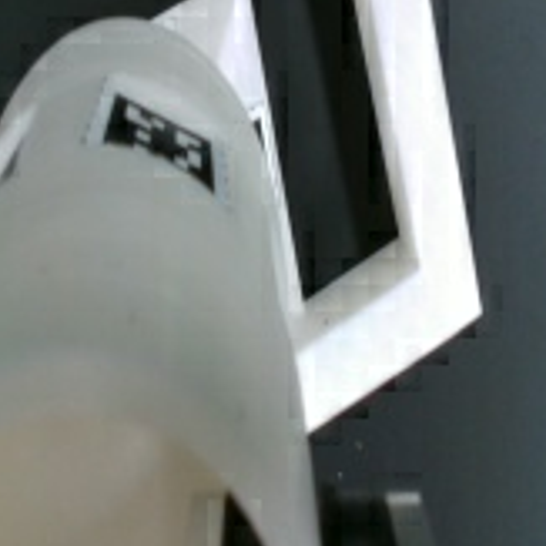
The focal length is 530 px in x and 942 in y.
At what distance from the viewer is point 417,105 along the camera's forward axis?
19.6 centimetres

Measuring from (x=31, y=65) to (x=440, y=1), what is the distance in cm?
16.9

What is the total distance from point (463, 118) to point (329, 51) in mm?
60

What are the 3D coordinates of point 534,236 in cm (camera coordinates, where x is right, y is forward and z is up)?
(11.6, 23.7, 0.9)

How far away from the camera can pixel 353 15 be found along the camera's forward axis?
0.22m

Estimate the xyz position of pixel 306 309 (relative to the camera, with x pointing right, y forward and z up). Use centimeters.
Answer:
(1.5, 23.0, -0.9)

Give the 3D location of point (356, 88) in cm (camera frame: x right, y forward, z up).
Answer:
(3.5, 22.2, 4.4)

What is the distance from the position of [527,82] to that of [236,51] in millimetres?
124

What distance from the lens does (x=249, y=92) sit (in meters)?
0.22

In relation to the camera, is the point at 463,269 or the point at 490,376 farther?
the point at 490,376

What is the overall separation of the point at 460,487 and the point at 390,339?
0.07m

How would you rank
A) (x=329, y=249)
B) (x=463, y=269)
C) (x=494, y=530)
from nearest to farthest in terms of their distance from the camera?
(x=463, y=269) → (x=329, y=249) → (x=494, y=530)

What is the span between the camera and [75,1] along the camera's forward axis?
21.2 cm

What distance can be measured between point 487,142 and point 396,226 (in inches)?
1.70

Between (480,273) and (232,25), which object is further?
(480,273)

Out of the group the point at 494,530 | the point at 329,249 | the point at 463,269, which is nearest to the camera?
the point at 463,269

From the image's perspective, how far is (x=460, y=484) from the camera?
0.831 feet

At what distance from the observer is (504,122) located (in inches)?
8.98

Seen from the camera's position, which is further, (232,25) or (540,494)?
(540,494)

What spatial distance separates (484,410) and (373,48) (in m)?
0.11

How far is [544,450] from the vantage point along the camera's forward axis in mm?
253

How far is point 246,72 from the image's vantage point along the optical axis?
0.714ft

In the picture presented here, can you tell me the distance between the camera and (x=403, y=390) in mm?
245
